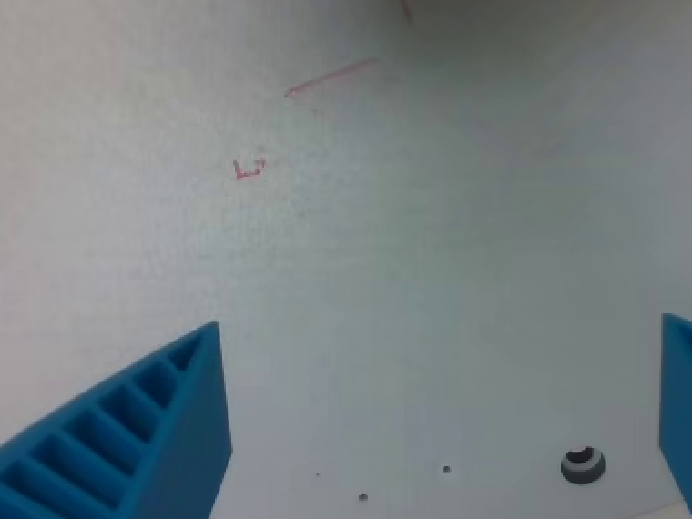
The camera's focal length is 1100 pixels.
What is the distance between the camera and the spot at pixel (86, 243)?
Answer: approximately 336 mm
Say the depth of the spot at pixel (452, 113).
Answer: approximately 314 mm
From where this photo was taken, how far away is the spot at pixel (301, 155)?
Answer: approximately 322 mm
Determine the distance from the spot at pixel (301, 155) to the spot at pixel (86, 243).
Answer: approximately 70 mm
